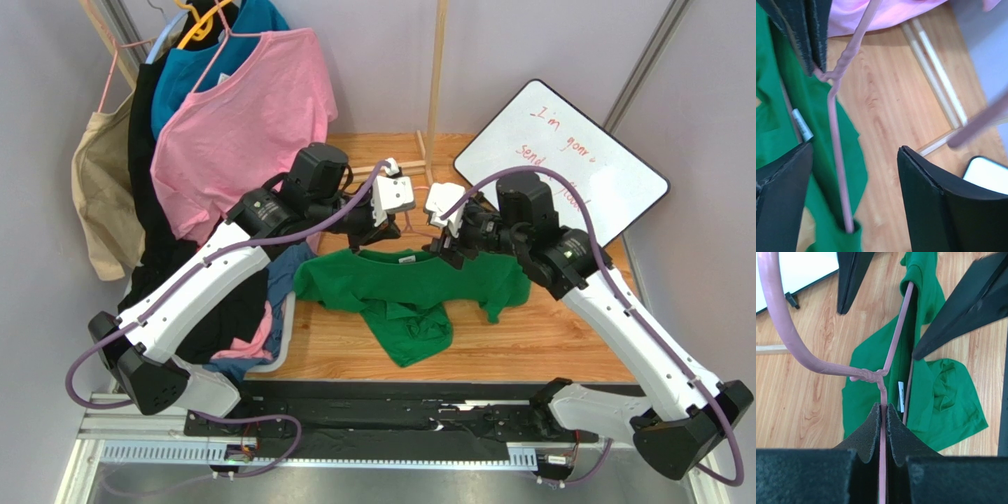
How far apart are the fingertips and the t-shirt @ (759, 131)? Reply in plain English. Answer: The separation between the fingertips and the t-shirt @ (759, 131) measures 11.9 inches.
